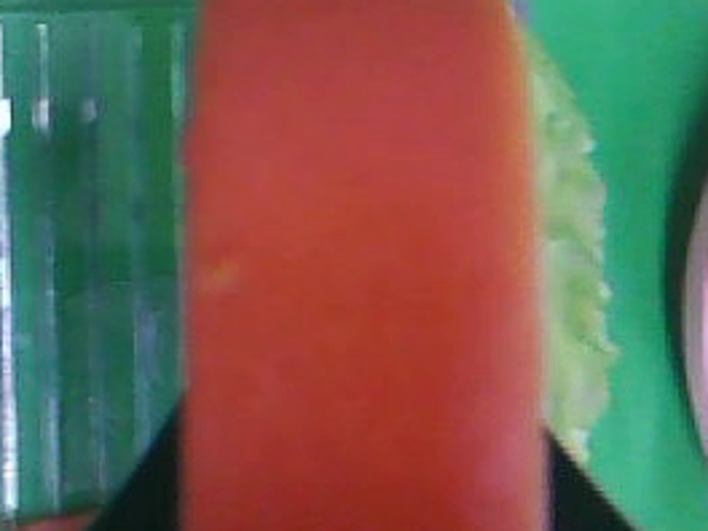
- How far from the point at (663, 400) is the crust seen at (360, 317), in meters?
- about 0.318 meters
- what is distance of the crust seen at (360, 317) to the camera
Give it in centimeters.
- about 6.5 centimeters
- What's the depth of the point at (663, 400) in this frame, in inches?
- about 14.6 inches
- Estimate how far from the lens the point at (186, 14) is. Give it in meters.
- about 0.319 meters
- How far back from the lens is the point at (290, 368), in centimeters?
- about 6.5 centimeters
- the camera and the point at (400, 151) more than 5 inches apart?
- no
